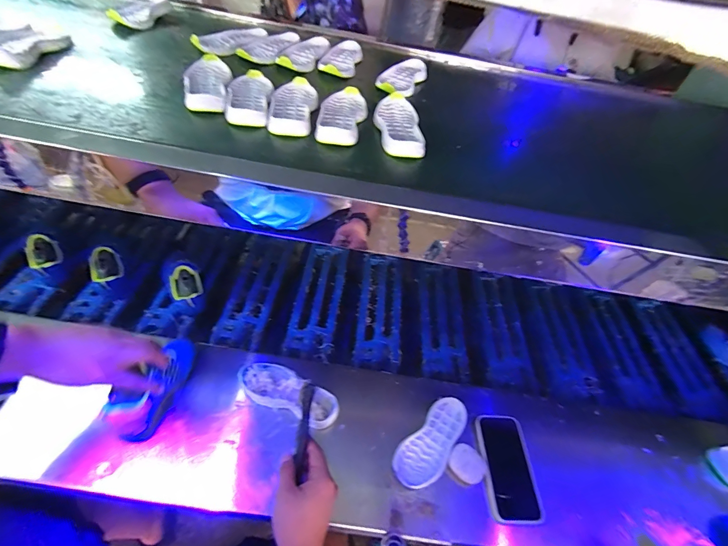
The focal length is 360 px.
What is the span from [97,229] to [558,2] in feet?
3.665

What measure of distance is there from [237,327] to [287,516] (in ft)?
1.264

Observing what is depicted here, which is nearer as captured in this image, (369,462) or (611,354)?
(369,462)

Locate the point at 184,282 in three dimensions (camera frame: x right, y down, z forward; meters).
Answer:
(-0.357, 0.018, 0.714)

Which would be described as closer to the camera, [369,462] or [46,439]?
[369,462]

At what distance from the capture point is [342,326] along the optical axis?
30.76 inches

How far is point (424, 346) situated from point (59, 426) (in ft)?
2.579

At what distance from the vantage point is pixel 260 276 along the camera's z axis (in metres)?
0.855

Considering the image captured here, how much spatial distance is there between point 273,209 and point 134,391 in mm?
478

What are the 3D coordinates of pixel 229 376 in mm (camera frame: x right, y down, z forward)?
(-244, 188, 652)

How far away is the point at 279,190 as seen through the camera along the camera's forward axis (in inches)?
33.02

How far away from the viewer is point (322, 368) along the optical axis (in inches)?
26.22

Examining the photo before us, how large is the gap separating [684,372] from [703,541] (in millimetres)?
422

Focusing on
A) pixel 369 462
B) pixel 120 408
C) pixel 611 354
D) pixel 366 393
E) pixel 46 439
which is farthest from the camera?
pixel 611 354

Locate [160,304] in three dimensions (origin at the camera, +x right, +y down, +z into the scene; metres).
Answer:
(-0.434, 0.067, 0.765)

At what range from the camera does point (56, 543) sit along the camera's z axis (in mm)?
584

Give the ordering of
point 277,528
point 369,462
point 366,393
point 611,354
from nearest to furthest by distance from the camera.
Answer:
point 277,528 → point 369,462 → point 366,393 → point 611,354

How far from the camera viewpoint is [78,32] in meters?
0.746

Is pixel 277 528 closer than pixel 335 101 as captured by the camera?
Yes

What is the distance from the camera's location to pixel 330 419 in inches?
22.49

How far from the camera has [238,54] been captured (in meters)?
0.719

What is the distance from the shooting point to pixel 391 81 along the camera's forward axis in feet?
2.423

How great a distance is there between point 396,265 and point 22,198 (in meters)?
0.988
